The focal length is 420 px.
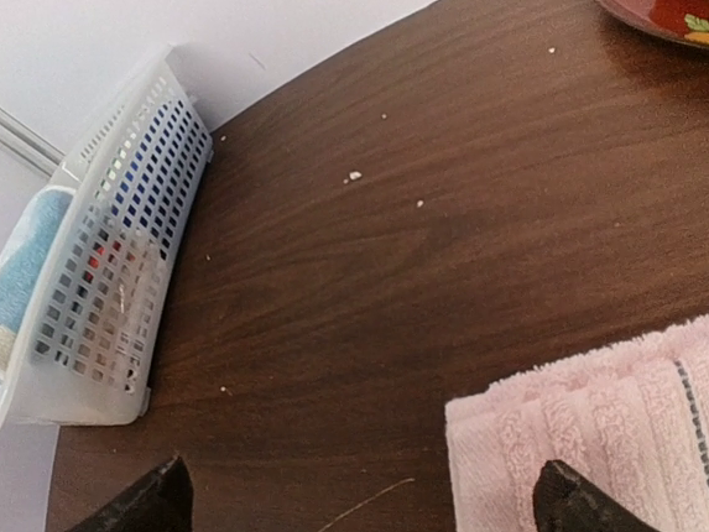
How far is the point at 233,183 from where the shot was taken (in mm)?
325

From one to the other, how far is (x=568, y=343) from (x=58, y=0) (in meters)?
0.484

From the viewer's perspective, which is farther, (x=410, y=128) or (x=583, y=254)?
(x=410, y=128)

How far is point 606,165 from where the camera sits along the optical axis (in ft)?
0.493

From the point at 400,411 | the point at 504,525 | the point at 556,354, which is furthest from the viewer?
the point at 400,411

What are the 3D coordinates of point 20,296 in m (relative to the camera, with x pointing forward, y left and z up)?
(0.189, 0.194, -0.016)

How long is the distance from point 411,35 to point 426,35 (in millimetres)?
17

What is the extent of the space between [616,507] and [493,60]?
0.237 m

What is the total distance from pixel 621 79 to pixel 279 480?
251 mm

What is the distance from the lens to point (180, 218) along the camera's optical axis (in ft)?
1.043

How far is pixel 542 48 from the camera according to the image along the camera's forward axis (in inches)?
8.01

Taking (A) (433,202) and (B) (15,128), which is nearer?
(A) (433,202)

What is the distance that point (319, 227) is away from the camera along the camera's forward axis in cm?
23.4

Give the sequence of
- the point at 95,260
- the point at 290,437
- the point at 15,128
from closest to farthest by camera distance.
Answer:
the point at 290,437 < the point at 95,260 < the point at 15,128

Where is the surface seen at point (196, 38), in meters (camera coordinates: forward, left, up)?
(0.334, 0.149, 0.214)

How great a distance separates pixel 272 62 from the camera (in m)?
0.357

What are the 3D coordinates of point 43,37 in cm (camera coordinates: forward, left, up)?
(30.9, 32.6, 24.1)

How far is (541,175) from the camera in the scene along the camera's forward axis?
0.550ft

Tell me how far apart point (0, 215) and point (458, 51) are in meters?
0.533

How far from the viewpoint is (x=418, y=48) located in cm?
27.2

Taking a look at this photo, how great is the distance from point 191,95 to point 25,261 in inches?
10.14

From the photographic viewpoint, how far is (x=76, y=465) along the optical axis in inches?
11.07
